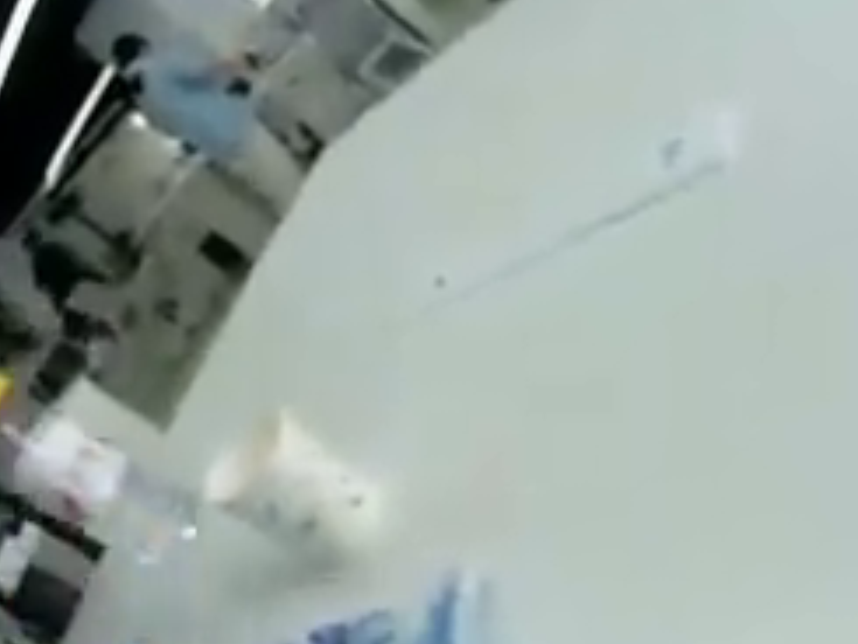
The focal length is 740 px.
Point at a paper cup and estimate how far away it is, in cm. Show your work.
Pixel: (281, 481)
Edge pixels: (267, 533), (332, 456)
Span in pixels = sqrt((332 - 267)**2 + (533 - 456)**2) = 101 px
Actual span ~ 5.5 cm
Depth = focal length * actual span / span in pixels = 740 * 5.5 / 101 = 40.3 cm
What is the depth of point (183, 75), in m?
3.49
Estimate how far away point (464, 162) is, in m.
0.65
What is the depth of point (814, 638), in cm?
17.9
